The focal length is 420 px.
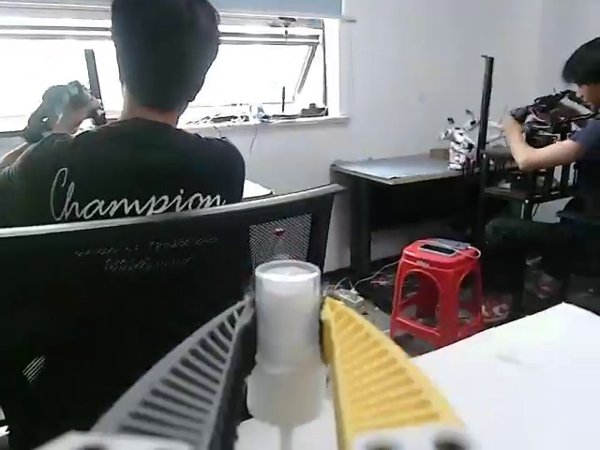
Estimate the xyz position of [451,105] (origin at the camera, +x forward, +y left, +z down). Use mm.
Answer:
(2274, -811, -650)

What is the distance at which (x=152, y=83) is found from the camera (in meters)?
0.70

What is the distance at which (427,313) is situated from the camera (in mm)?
1691

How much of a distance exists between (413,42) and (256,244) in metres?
1.95

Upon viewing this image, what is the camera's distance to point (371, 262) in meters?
2.12

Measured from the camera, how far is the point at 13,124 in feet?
5.32

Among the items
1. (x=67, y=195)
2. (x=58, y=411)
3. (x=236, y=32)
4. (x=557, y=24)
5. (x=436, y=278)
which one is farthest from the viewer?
(x=557, y=24)

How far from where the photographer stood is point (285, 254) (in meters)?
0.55

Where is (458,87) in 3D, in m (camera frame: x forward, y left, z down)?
(2.277, -0.852, -0.746)

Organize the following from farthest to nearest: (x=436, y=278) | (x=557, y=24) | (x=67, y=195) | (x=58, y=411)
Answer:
(x=557, y=24), (x=436, y=278), (x=67, y=195), (x=58, y=411)

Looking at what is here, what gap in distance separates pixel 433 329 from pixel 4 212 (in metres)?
1.37

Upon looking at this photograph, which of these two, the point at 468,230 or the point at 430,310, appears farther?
the point at 468,230

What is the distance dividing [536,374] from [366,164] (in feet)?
5.33

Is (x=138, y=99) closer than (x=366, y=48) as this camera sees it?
Yes

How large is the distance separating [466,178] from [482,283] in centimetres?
47.8

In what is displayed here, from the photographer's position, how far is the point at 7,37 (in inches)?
61.75

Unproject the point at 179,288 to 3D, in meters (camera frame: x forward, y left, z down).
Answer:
(0.503, 0.143, 0.073)

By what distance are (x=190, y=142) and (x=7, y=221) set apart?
31.1 centimetres

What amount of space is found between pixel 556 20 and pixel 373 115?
1246mm

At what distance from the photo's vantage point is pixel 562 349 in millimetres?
517

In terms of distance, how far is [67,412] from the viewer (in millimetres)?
514

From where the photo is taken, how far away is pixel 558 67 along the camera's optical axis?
241.0cm

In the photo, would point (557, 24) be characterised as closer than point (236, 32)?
No
